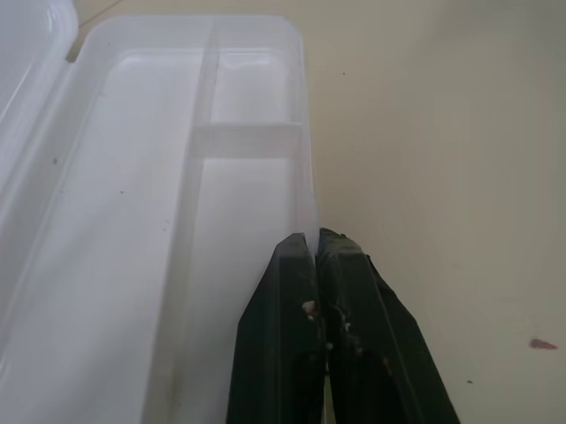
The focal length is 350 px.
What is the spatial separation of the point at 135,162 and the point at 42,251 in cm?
4.3

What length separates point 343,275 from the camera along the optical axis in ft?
0.236

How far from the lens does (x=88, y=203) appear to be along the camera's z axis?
0.396 feet

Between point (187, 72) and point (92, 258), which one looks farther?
point (187, 72)

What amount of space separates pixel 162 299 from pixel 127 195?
0.042 m

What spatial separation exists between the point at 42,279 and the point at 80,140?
0.184 ft

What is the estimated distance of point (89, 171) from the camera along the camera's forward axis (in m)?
0.128

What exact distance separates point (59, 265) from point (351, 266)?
0.091 meters

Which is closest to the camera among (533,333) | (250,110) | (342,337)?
(342,337)

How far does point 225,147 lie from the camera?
132mm

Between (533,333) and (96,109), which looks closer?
(533,333)

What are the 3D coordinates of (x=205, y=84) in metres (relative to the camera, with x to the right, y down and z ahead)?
(-0.033, -0.055, 0.150)

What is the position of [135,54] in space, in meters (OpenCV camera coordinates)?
(-0.067, -0.073, 0.159)

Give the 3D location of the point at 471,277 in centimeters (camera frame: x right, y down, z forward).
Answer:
(6.0, 2.1, 11.1)

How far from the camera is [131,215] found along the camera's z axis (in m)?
0.118

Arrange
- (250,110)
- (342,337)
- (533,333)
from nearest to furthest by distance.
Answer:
(342,337)
(533,333)
(250,110)

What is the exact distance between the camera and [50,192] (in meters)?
0.122

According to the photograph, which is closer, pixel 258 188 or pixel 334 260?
pixel 334 260

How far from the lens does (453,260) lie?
11.3 centimetres

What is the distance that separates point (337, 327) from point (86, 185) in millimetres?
105

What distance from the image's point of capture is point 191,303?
10.2 cm

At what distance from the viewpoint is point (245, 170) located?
0.127 meters

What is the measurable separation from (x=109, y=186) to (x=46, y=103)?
1.74 inches
